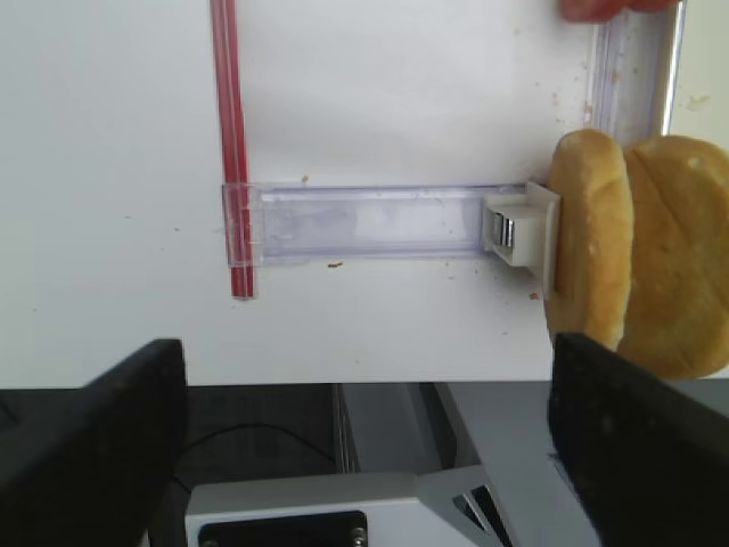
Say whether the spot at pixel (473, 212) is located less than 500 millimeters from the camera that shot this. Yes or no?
Yes
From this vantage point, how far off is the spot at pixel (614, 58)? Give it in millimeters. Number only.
250
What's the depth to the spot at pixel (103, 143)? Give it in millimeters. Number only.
249
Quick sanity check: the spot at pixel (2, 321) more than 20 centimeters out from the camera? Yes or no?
Yes
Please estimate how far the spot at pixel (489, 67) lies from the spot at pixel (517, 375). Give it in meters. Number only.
0.155
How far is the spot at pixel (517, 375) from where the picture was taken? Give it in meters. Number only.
0.293
